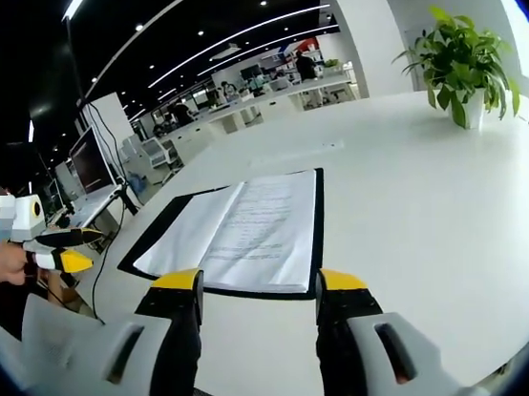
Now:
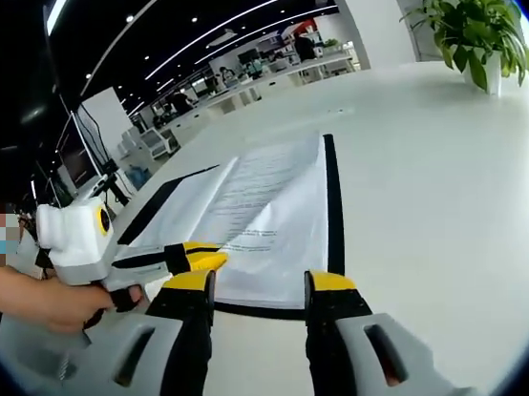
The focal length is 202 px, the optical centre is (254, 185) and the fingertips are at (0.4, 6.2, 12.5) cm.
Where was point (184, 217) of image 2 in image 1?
[201, 229]
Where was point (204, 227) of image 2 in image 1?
[221, 238]
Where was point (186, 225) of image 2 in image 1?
[204, 236]
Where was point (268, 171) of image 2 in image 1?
[271, 196]
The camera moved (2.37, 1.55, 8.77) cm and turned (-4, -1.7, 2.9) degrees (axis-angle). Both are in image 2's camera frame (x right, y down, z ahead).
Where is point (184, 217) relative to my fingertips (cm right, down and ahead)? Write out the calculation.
Same point in image 1: (201, 229)
Lens distortion: small
With the camera's turn undone = (201, 229) rotated by (4, 1.7, -2.9) degrees = (210, 217)
Disparity in x = 210 − 184 = 26 px
Pixels from centre = 210 − 254 = -44 px
Depth = (focal length × move right − pixels from centre × move ahead) ÷ disparity = (202 × 2.37 − (-44) × 8.77) ÷ 26 = (478.74 − (-385.88)) ÷ 26 = 864.62 ÷ 26 = 33.3 cm
Right of the camera ≈ -12.1 cm
Down from the camera ≈ 5.4 cm
From the fingertips = (right, down, depth) − fingertips = (-12.1, 5.4, 33.3) − (0.4, 6.2, 12.5) = (-12.5, -0.8, 20.8) cm
Between the fingers? no
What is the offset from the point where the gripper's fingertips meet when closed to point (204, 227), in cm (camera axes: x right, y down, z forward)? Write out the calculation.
Same point in image 1: (221, 238)
Lens distortion: small
With the camera's turn undone = (221, 238) rotated by (4, 1.7, -2.9) degrees = (230, 224)
Disparity in x = 230 − 204 = 26 px
Pixels from centre = 230 − 254 = -24 px
Depth = (focal length × move right − pixels from centre × move ahead) ÷ disparity = (202 × 2.37 − (-24) × 8.77) ÷ 26 = (478.74 − (-210.48)) ÷ 26 = 689.22 ÷ 26 = 26.5 cm
Right of the camera ≈ -6.8 cm
Down from the camera ≈ 5.7 cm
From the fingertips = (right, down, depth) − fingertips = (-6.8, 5.7, 26.5) − (0.4, 6.2, 12.5) = (-7.2, -0.5, 14.0) cm
Between the fingers? no
